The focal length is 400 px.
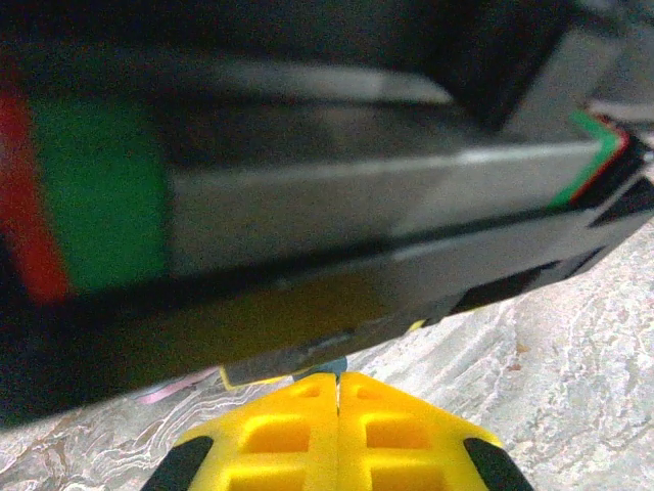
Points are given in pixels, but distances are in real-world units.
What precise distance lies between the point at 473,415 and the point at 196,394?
12.3cm

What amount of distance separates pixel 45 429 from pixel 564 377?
9.67 inches

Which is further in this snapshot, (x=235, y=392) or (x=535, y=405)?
(x=235, y=392)

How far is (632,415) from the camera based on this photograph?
12.9 centimetres

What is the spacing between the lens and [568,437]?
0.434 feet

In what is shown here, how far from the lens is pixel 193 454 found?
6.0 centimetres

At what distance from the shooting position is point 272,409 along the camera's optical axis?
0.239ft

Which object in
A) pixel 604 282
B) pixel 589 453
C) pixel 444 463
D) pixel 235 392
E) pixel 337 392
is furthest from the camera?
pixel 235 392

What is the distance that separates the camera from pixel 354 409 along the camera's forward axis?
0.238ft

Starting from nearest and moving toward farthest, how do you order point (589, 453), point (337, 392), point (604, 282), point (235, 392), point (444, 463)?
point (444, 463) → point (337, 392) → point (589, 453) → point (604, 282) → point (235, 392)

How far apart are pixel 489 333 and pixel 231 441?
122 mm

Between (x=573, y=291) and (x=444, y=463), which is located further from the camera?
(x=573, y=291)

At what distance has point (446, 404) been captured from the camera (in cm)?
15.0

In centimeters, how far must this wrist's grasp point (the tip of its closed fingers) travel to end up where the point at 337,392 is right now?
1.4

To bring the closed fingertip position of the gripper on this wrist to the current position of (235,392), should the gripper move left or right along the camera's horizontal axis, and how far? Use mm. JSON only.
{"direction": "left", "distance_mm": 45}

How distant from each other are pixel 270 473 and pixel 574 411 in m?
0.12

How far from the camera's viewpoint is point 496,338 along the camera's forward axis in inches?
6.13

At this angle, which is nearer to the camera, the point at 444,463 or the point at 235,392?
the point at 444,463

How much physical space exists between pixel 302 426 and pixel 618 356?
126mm

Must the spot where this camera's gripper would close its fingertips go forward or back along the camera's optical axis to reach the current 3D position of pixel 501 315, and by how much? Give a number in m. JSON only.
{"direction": "forward", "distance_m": 0.066}

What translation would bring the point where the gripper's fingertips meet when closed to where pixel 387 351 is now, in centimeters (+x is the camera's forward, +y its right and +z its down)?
(7.5, 2.2, 0.9)

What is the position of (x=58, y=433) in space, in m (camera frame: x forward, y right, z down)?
(0.203, -0.140, 0.096)

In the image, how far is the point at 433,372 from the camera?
0.515 feet

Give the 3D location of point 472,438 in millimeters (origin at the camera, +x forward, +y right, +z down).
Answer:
(63, 22, 30)

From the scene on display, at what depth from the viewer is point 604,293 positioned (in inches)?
5.92

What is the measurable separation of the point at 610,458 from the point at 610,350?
0.04 metres

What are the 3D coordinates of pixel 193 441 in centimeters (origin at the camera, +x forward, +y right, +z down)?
(6.3, -2.2, 3.1)
